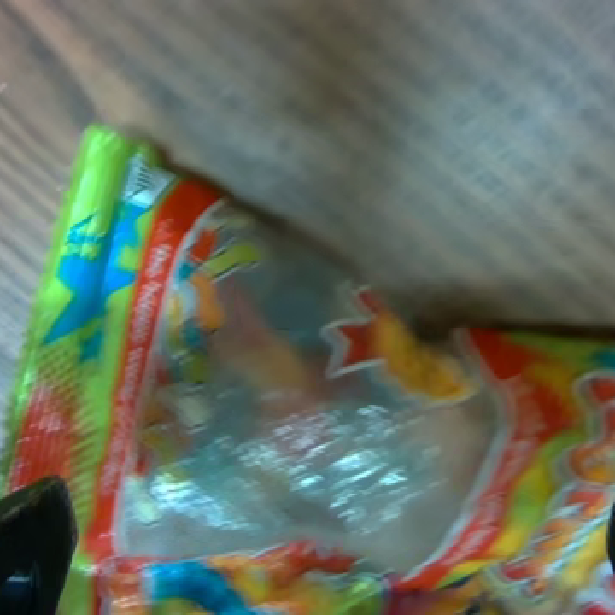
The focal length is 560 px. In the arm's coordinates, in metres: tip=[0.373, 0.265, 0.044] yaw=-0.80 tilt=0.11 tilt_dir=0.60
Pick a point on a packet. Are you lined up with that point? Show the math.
Packet: pixel (318, 463)
Where the gripper would land: (335, 411)
Error right in the image ≈ -0.005 m
Error up in the image ≈ -0.012 m
Image right, in the arm's axes = (cos(yaw), sin(yaw)) = (cos(-0.80), sin(-0.80)) = (0.697, -0.717)
Image up, in the arm's axes = (-sin(yaw), cos(yaw)) = (0.717, 0.697)
Move = error right × image right + error up × image up = -0.005 × (0.697, -0.717) + (-0.012) × (0.717, 0.697) = (-0.012, -0.005) m
Goal = tip + move = (0.373, 0.265) + (-0.012, -0.005) = (0.361, 0.260) m
Length of the move = √((-0.012)² + (-0.005)²) = 0.013 m
Lined up (within 0.02 m)? 0.013 < 0.02, so yes
